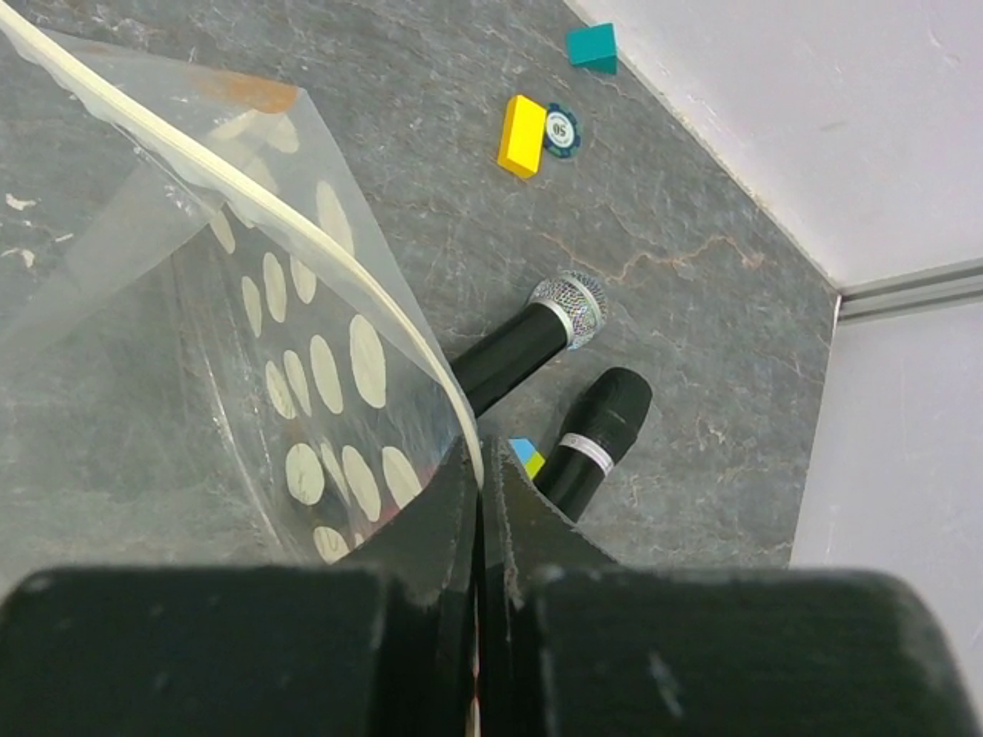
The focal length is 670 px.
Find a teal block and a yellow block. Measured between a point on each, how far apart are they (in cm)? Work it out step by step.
Teal block: at (593, 45), depth: about 49.1 cm
Yellow block: at (526, 114), depth: about 44.8 cm
Offset across the image: about 8.6 cm
Depth offset = 49.1 - 44.8 = 4.3 cm
Total distance = sqrt(offset across the image^2 + depth offset^2) = sqrt(8.6^2 + 4.3^2) = 9.6 cm
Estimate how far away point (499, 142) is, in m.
0.45
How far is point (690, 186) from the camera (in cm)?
56.0
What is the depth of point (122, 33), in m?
0.32
